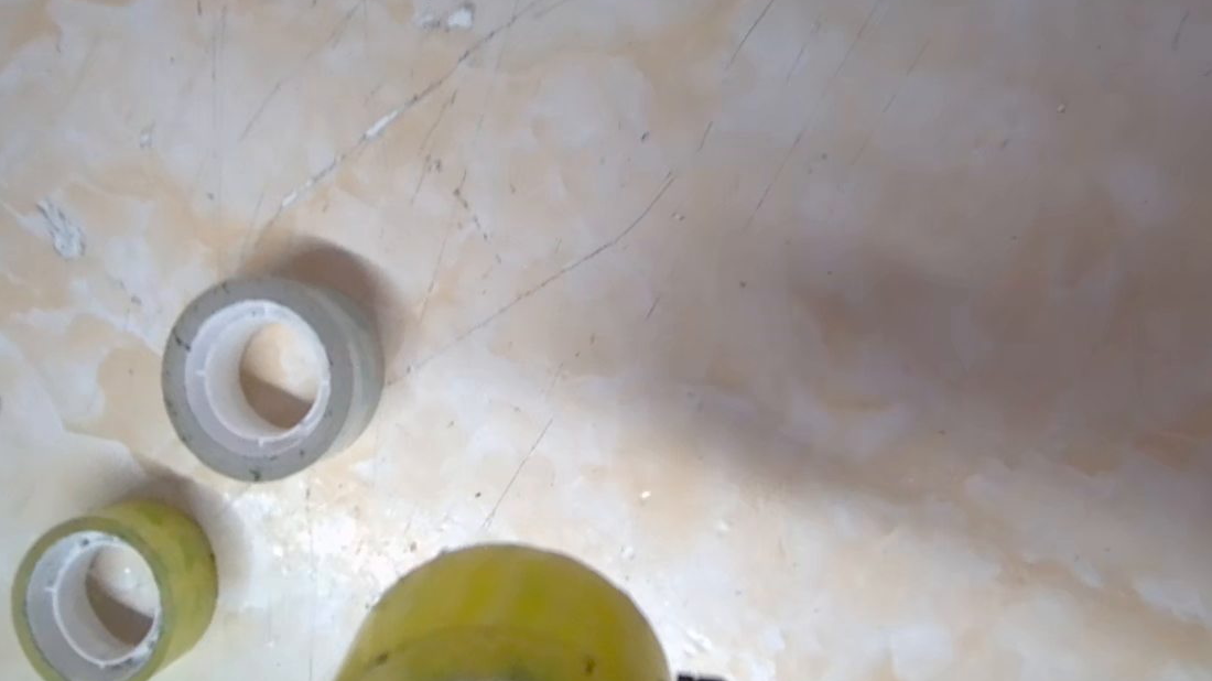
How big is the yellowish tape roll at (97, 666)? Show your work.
Actual span ≈ 4.0 cm
Opposite edges: (77, 519), (154, 673)
Span in the image = sqrt((154 - 77)^2 + (673 - 519)^2) = 172 px
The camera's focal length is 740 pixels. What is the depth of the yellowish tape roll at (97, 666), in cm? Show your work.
Distance from the camera = focal length * actual span / span in the image = 740 * 4.0 / 172 = 17.2 cm
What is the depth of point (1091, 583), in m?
0.185
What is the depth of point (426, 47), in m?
0.193
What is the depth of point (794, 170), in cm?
18.8
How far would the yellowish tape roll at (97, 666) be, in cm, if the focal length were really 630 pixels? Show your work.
Distance from the camera = focal length * actual span / span in the image = 630 * 4.0 / 172 = 14.7 cm
